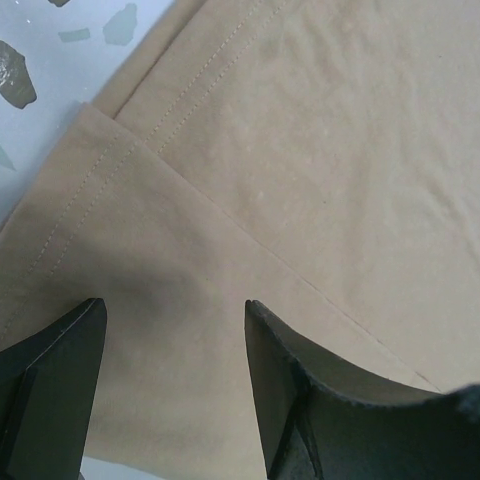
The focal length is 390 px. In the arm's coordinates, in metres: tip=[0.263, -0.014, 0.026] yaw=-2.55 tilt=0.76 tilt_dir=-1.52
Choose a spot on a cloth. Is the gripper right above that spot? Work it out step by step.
Cloth: at (303, 162)
Spot straight below the gripper: (154, 291)
Offset right in the image ≈ 0.076 m
Offset up in the image ≈ 0.054 m
Image right, in the arm's axes = (cos(yaw), sin(yaw)) = (cos(-2.55), sin(-2.55)) = (-0.830, -0.558)
Image up, in the arm's axes = (-sin(yaw), cos(yaw)) = (0.558, -0.830)
Move = offset right · image right + offset up · image up = 0.076 · (-0.830, -0.558) + 0.054 · (0.558, -0.830) = (-0.033, -0.087) m
Goal = tip + move = (0.263, -0.014) + (-0.033, -0.087) = (0.230, -0.101) m
Length of the move = √((-0.033)² + (-0.087)²) = 0.093 m
Lined up (within 0.02 m)? 0.093 ≥ 0.02, so no
